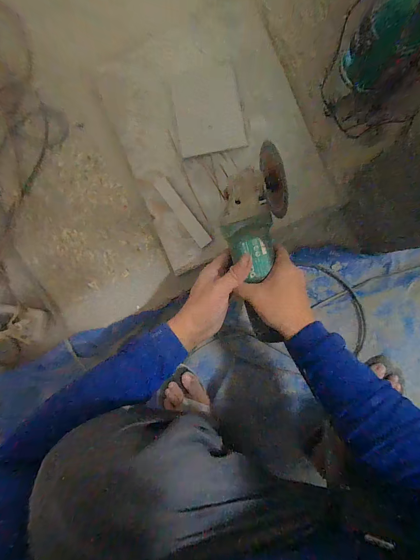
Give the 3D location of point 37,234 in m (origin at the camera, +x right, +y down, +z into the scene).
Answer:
(-0.355, -0.093, 0.525)

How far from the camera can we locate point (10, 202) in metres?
0.524

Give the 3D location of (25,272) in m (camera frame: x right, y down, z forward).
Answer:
(-0.384, -0.015, 0.529)

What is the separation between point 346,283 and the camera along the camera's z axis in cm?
55.3

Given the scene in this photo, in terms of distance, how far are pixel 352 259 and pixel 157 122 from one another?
0.478m

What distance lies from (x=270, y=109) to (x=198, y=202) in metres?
0.215

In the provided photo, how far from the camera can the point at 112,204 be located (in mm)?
515

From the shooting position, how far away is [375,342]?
550 millimetres

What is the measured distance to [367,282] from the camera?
1.794ft

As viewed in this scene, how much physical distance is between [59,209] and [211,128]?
0.347 meters

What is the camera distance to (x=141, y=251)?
519 millimetres

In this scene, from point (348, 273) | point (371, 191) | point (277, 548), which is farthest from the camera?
point (348, 273)

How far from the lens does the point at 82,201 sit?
0.520 meters

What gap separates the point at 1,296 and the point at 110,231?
255 mm

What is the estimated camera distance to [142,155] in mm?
488

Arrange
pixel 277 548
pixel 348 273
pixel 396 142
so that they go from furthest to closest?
pixel 348 273
pixel 396 142
pixel 277 548

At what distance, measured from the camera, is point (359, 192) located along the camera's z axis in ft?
1.635

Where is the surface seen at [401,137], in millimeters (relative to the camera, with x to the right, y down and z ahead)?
(321, -239, 428)

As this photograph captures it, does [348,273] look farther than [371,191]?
Yes

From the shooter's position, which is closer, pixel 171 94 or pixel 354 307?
pixel 171 94

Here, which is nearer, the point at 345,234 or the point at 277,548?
the point at 277,548

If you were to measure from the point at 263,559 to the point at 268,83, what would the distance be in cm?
69.0

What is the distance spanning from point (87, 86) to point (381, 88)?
53.0 centimetres
